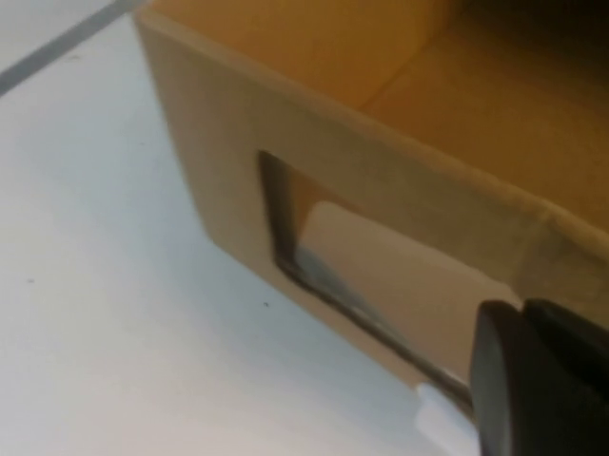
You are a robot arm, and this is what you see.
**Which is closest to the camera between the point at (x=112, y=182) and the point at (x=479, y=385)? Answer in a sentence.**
The point at (x=479, y=385) is the nearer one.

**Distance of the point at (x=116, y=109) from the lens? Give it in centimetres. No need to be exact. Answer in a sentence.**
That's 55 cm.

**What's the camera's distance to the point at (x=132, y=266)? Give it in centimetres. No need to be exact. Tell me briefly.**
Maybe 43 cm.

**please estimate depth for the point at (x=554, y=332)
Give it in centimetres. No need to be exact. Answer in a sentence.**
It's roughly 10 cm from the lens.

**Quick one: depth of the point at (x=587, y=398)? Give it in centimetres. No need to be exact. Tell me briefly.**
About 8 cm.

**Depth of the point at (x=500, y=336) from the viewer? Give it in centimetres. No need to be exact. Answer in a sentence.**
It's about 10 cm away.

